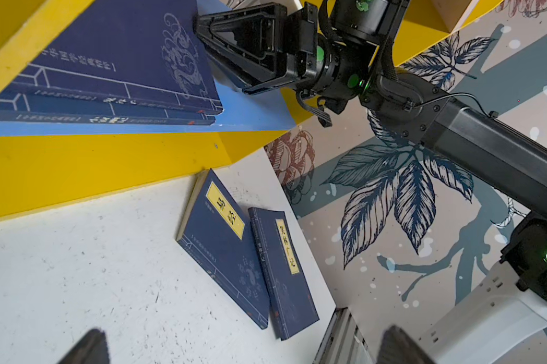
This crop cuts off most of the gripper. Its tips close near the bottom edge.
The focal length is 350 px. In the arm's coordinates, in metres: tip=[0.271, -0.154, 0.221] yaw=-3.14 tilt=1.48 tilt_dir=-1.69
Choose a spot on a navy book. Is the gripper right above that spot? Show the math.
Navy book: pixel (214, 235)
Going straight down, the gripper lands: below the picture
Gap right in the picture ≈ 0.197 m
Gap up in the picture ≈ 0.275 m
Picture right, in the arm's axes = (cos(yaw), sin(yaw)) = (cos(-3.14), sin(-3.14)) = (-1.000, -0.002)
Picture up, in the arm's axes = (-sin(yaw), cos(yaw)) = (0.002, -1.000)
Move = gap right × picture right + gap up × picture up = 0.197 × (-1.000, -0.002) + 0.275 × (0.002, -1.000) = (-0.196, -0.275) m
Target = tip + move = (0.271, -0.154) + (-0.196, -0.275) = (0.075, -0.429) m
Distance to move = √((-0.196)² + (-0.275)²) = 0.338 m
Lined up (within 0.02 m)? 0.338 ≥ 0.02, so no
